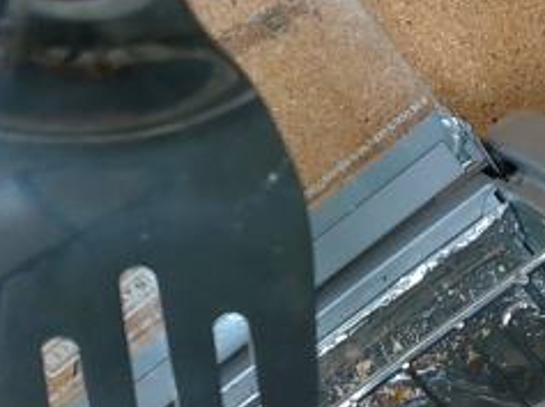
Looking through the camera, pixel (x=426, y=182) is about 0.244 m away.
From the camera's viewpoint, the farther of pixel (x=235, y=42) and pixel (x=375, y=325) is pixel (x=235, y=42).
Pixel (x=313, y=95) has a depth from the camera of 0.302 m.
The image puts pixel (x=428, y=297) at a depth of 0.248 m.
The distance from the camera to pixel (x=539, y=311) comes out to 0.260 m.
